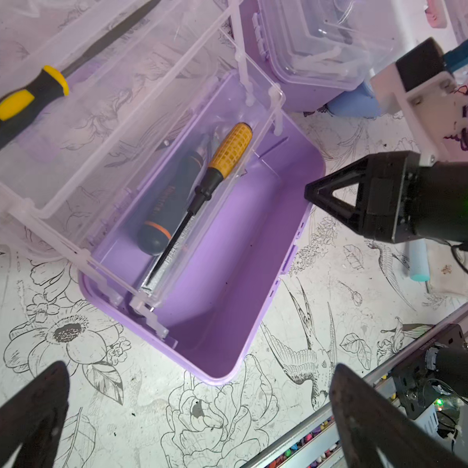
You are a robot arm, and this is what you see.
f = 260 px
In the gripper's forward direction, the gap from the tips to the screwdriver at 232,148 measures 20.1 centimetres.
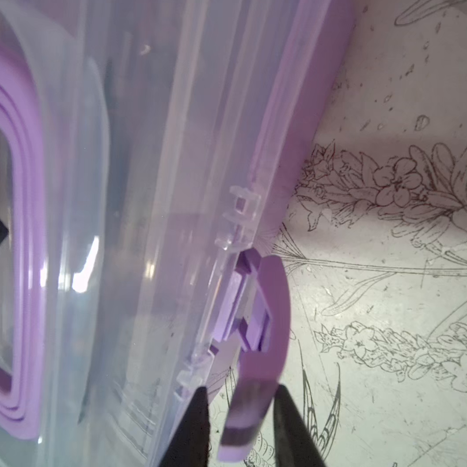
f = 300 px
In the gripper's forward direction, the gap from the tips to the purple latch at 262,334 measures 1.3 centimetres.
